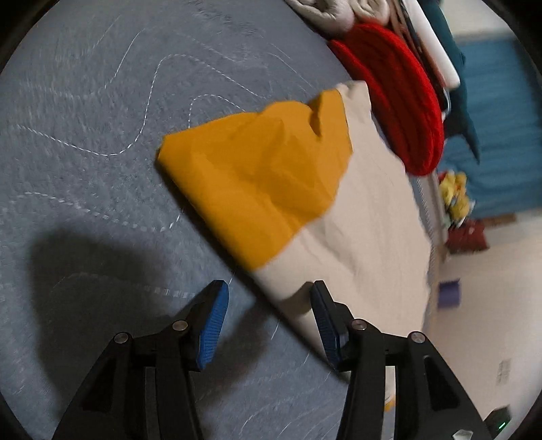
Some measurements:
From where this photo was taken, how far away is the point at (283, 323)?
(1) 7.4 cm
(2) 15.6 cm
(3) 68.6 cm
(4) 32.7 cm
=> (2) 15.6 cm
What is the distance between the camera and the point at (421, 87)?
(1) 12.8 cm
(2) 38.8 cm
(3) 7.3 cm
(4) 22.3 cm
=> (2) 38.8 cm
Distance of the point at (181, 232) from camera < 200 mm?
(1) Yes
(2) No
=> (1) Yes
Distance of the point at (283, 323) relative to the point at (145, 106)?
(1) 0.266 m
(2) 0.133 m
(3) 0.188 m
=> (3) 0.188 m
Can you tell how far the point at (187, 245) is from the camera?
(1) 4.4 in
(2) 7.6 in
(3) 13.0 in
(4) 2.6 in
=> (1) 4.4 in
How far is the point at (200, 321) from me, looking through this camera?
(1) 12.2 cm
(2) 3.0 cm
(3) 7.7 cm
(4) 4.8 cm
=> (3) 7.7 cm
